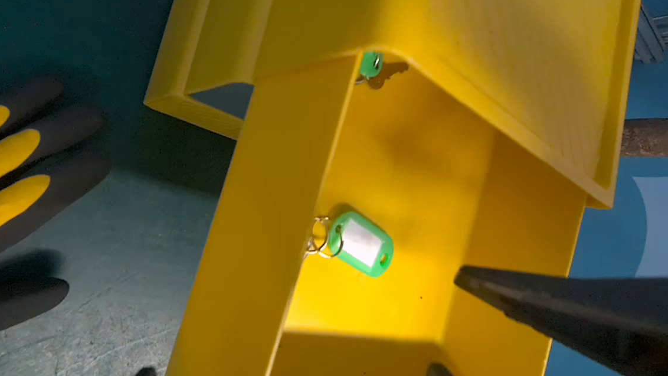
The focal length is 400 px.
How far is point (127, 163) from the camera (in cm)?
27.3
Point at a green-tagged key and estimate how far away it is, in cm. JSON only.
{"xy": [360, 242], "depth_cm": 19.4}
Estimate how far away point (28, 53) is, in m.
0.24
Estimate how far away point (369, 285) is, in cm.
21.1
